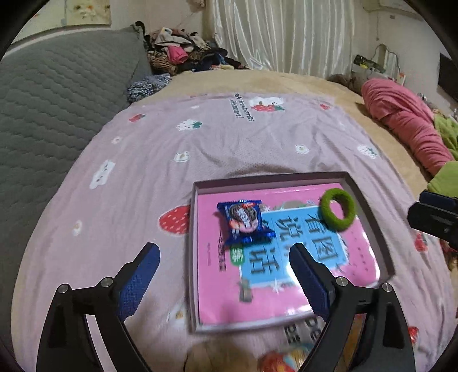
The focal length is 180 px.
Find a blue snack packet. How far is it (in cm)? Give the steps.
Location: (242, 215)
Edges: (242, 200), (250, 243)
Apparent size = √((250 − 242)² + (243 − 200)²) = 44 px
Physical size ≈ 6.6 cm
Depth = focal length × physical size / apparent size = 180 × 6.6 / 44 = 27.0 cm
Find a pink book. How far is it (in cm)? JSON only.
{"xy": [247, 287], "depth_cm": 21.0}
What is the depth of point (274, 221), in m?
0.271
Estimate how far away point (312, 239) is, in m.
0.247
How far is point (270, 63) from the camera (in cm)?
177.7
